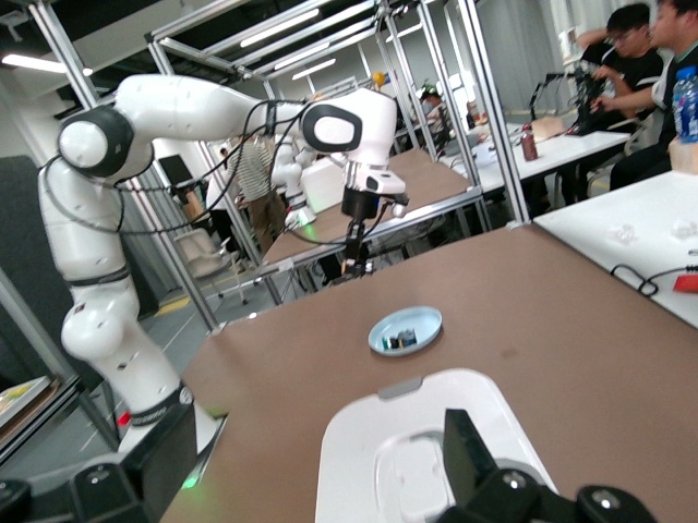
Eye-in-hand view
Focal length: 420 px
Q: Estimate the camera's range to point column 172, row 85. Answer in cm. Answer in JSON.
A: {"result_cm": 67.0}
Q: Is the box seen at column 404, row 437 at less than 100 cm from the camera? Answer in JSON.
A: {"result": true}
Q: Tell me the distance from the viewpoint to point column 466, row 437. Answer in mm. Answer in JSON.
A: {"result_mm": 125}
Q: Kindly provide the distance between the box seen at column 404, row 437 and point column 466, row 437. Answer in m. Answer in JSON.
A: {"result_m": 0.410}
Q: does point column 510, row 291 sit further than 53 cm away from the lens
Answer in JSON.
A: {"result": true}
